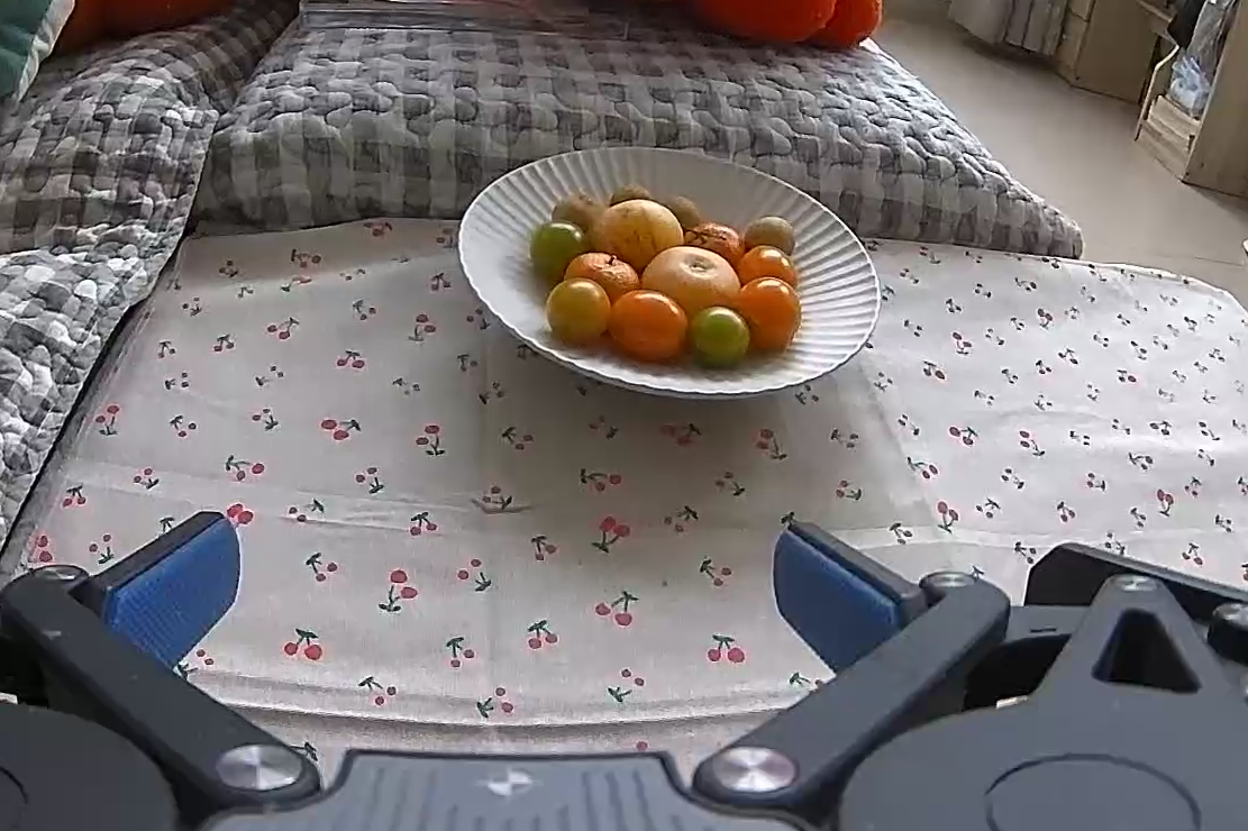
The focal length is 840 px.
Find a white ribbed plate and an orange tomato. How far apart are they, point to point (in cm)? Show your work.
White ribbed plate: at (841, 297), depth ≈ 39.8 cm
Orange tomato: at (647, 321), depth ≈ 36.4 cm
Gap across the image ≈ 10.8 cm
Depth gap = 39.8 - 36.4 = 3.4 cm
Distance = √(gap across the image² + depth gap²) = √(10.8² + 3.4²) = 11.3 cm
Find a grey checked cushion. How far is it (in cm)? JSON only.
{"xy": [354, 119], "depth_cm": 47.6}
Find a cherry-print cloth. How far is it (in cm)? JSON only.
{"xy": [491, 549], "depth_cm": 31.9}
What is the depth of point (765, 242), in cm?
42.5
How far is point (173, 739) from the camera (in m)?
0.062
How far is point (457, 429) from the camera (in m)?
0.369
